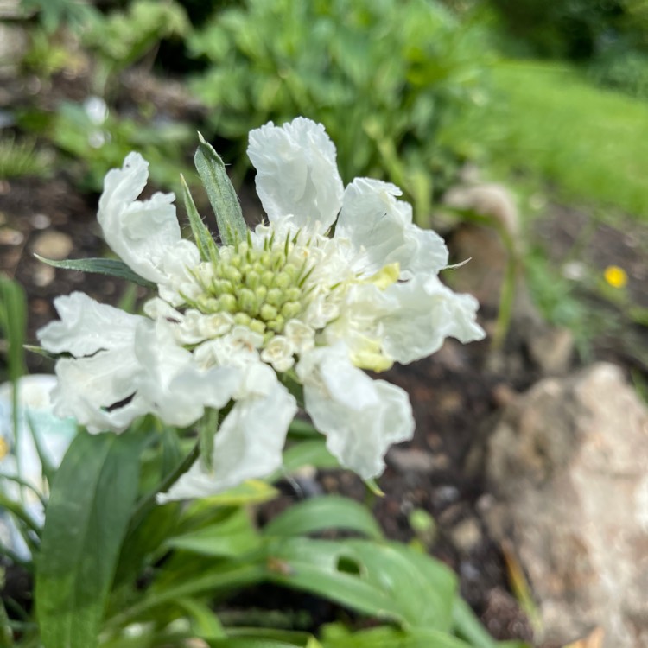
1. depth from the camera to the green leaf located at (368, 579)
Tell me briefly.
Estimated at 18.7 cm.
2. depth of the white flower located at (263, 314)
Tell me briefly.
Estimated at 13.9 cm.
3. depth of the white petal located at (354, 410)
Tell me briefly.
Estimated at 12.9 cm.
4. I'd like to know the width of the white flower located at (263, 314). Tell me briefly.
Something like 6.1 cm.
